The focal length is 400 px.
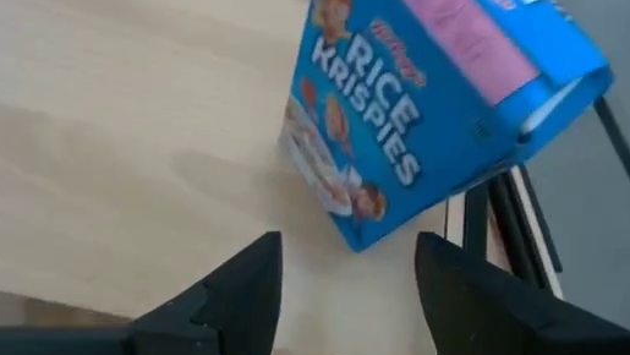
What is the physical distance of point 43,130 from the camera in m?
0.186

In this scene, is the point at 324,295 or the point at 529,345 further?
the point at 324,295

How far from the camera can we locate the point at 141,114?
0.654 ft

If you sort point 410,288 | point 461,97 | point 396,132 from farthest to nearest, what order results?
point 410,288 → point 396,132 → point 461,97

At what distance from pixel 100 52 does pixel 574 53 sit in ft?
0.698

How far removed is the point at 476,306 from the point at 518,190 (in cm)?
35.6

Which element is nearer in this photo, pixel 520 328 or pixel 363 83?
pixel 520 328

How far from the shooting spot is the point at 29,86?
0.630ft

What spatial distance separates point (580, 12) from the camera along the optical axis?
79.48 inches

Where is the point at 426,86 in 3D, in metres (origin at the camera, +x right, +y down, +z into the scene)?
(0.028, -0.023, 0.101)

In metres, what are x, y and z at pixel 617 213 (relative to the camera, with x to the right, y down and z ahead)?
(1.147, 0.137, 1.502)

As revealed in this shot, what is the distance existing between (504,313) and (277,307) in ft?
0.167

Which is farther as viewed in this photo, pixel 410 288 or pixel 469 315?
pixel 410 288

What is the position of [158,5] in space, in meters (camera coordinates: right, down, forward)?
(-0.090, -0.099, 0.226)

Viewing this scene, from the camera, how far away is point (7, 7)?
204 millimetres

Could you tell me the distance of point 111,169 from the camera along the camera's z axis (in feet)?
0.610

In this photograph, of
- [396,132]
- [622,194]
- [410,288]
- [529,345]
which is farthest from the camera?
[622,194]

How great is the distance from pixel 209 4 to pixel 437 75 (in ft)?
0.600

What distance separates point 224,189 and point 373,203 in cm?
8.0

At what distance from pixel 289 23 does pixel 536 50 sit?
0.596 feet

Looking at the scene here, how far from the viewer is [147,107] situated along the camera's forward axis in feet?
0.661

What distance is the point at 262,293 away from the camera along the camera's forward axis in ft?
0.255

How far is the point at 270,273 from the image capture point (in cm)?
8.6
